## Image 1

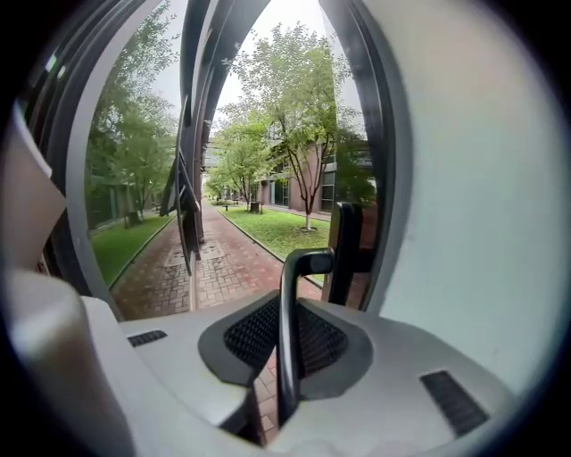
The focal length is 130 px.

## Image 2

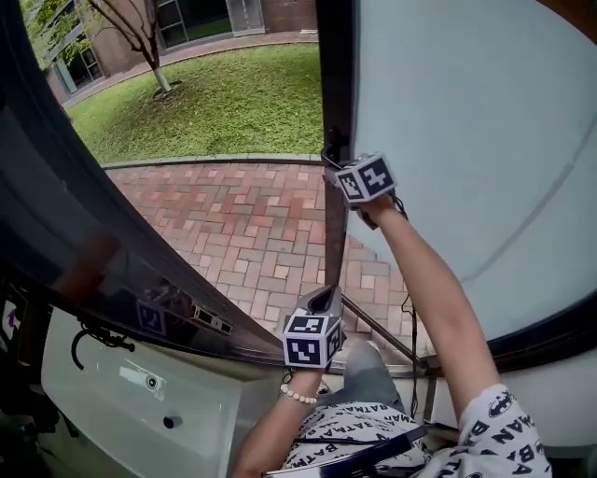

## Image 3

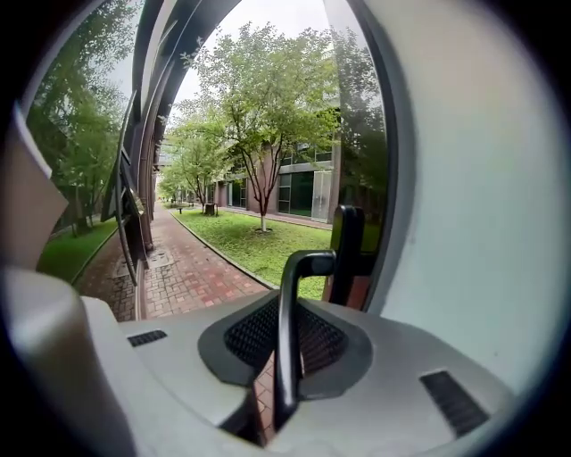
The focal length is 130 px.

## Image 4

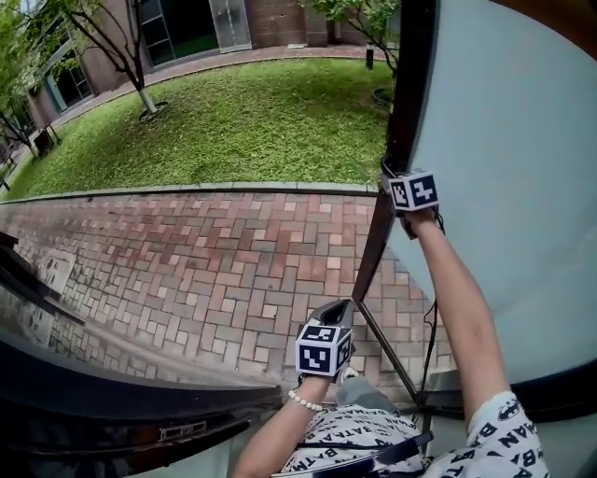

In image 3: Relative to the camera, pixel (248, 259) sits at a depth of 8.2 feet.
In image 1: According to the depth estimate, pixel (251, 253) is 9.1 feet from the camera.
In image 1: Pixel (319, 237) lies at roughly 12.1 feet from the camera.
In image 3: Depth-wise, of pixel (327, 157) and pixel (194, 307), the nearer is pixel (194, 307).
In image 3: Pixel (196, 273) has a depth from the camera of 6.3 feet.
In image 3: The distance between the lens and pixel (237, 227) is 15.6 feet.
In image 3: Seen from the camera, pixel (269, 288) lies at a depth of 5.6 feet.
